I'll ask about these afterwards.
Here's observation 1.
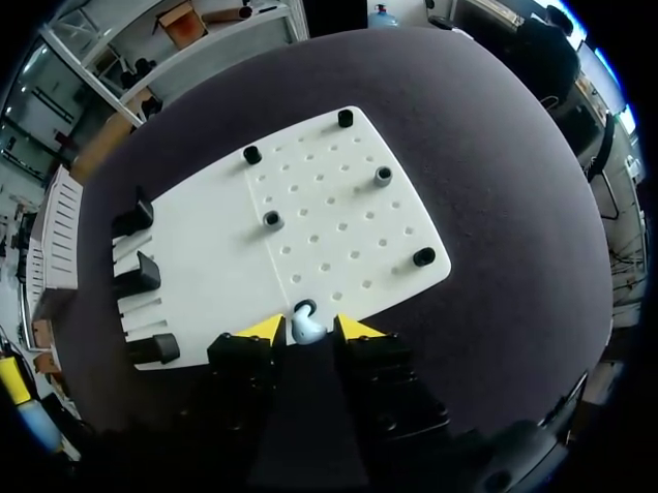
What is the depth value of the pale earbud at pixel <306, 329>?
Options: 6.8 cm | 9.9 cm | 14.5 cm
9.9 cm

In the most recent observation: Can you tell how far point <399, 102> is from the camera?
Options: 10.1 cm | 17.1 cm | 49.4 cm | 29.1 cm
17.1 cm

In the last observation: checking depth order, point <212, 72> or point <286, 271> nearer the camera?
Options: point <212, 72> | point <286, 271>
point <286, 271>

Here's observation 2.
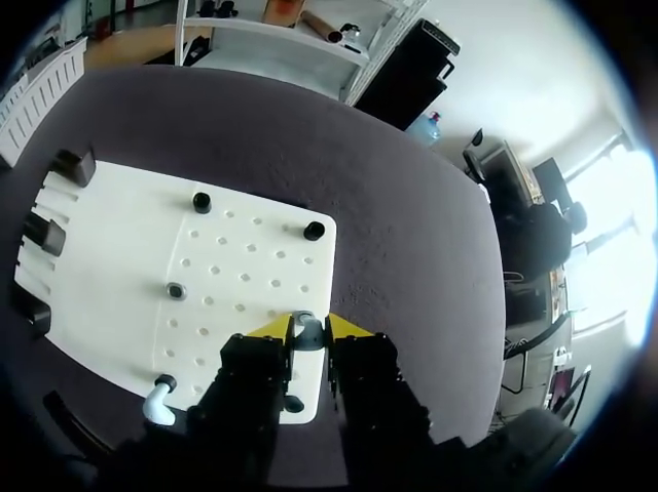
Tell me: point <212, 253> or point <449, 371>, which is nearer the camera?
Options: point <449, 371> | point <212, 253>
point <212, 253>

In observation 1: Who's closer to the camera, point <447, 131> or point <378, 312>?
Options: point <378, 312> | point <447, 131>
point <378, 312>

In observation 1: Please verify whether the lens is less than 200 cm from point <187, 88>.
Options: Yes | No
Yes

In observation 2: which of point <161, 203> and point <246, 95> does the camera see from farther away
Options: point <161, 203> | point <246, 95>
point <246, 95>

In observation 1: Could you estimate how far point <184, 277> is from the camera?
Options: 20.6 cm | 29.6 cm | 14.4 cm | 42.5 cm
14.4 cm

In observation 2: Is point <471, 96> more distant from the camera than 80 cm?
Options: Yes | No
Yes

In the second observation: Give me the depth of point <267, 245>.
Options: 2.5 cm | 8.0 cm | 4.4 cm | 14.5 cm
14.5 cm

